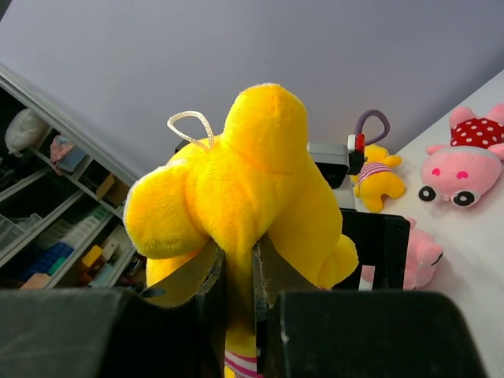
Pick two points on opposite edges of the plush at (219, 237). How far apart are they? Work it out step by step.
Physical size ≈ 8.9 cm
Endpoints: (147, 264), (333, 195)
Size in the image = √((333 − 147)² + (264 − 195)²) = 198 px
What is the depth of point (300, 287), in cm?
7.6
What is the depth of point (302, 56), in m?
0.731
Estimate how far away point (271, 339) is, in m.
0.030
